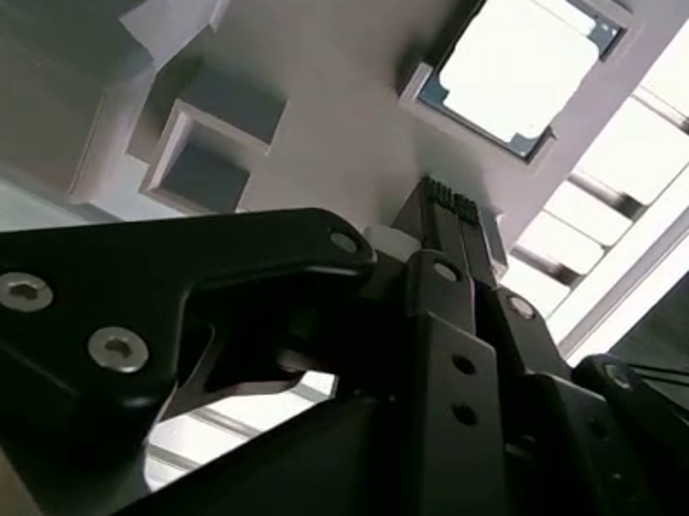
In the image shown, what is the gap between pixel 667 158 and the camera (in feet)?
0.871

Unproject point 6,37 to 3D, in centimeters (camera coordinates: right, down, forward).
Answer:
(-5.2, -3.4, 10.8)

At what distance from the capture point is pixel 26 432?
7.5cm

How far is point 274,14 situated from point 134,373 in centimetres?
19.1

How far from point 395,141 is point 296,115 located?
38mm

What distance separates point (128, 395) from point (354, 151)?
0.660 feet

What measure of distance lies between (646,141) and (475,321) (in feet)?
0.565

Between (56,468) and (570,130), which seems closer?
(56,468)

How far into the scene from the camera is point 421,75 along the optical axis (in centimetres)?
23.5

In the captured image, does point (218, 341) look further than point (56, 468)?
Yes

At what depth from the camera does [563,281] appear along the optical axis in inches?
11.80

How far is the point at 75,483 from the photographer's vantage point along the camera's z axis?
0.072 metres

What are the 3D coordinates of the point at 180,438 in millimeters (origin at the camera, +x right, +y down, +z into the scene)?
(-85, 94, 358)

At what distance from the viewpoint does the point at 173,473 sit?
0.371m

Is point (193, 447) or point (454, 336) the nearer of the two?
point (454, 336)

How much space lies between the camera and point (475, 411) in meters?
0.087

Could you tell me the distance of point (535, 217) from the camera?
282 mm

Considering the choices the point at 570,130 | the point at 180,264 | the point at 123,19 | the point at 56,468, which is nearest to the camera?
the point at 56,468

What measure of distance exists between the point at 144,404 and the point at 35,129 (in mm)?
63

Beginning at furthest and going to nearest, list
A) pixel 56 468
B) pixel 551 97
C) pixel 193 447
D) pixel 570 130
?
pixel 193 447 → pixel 570 130 → pixel 551 97 → pixel 56 468

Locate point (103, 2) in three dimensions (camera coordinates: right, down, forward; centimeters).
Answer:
(-4.4, -4.7, 12.7)

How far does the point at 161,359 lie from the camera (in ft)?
0.258

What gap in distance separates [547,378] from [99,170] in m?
0.084
